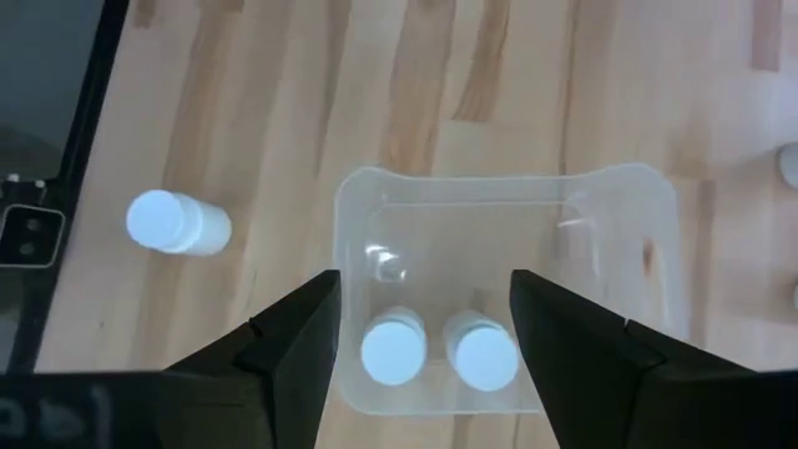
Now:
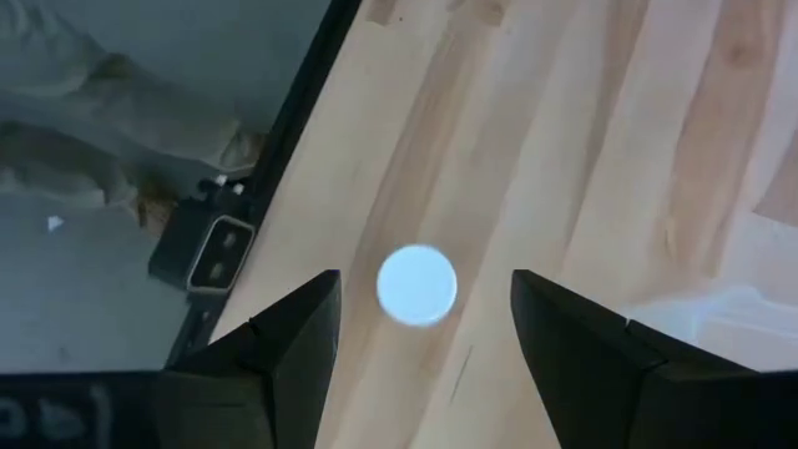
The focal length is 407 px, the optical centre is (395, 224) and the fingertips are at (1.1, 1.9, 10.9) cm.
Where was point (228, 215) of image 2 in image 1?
[21, 203]
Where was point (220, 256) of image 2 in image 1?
[26, 238]
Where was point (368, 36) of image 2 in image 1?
[137, 38]
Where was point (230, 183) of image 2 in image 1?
[28, 180]
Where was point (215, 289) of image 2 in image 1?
[31, 266]
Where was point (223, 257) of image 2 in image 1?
[31, 238]
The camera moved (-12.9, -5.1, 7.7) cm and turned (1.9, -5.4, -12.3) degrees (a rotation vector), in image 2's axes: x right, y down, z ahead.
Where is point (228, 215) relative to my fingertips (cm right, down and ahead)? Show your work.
Match in image 1: (21, 203)
Lens distortion: small
Corrected for the turn = (21, 203) rotated by (-1.9, 5.4, 12.3) degrees = (98, 148)
Parallax in x = 98 - 228 = -130 px
Pixels from centre = 98 - 395 = -297 px
Depth = (focal length * move right - pixels from centre * move ahead) / parallax = (407 * (-12.9) - (-297) * 7.7) / (-130) = (-5250.3 - (-2286.9)) / (-130) = -2963.4 / (-130) = 22.8 cm
Right of the camera = (x - centre x) * depth / focal length = (228 - 395) * 22.8 / 407 = -9.4 cm
Down from the camera = (y - centre y) * depth / focal length = (215 - 224) * 22.8 / 407 = -0.5 cm
Offset = (right, down, depth) - fingertips = (-9.4, -0.5, 22.8) - (1.1, 1.9, 10.9) = (-10.5, -2.4, 11.9) cm
Between the fingers? no
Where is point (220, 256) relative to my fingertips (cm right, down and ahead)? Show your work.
Match in image 1: (26, 238)
Lens distortion: small
Corrected for the turn = (26, 238) rotated by (-1.9, 5.4, 12.3) degrees = (94, 181)
Parallax in x = 94 - 220 = -126 px
Pixels from centre = 94 - 395 = -301 px
Depth = (focal length * move right - pixels from centre * move ahead) / parallax = (407 * (-12.9) - (-301) * 7.7) / (-126) = (-5250.3 - (-2317.7)) / (-126) = -2932.6 / (-126) = 23.3 cm
Right of the camera = (x - centre x) * depth / focal length = (220 - 395) * 23.3 / 407 = -10.0 cm
Down from the camera = (y - centre y) * depth / focal length = (256 - 224) * 23.3 / 407 = 1.8 cm
Offset = (right, down, depth) - fingertips = (-10.0, 1.8, 23.3) - (1.1, 1.9, 10.9) = (-11.1, -0.1, 12.4) cm
Between the fingers? no
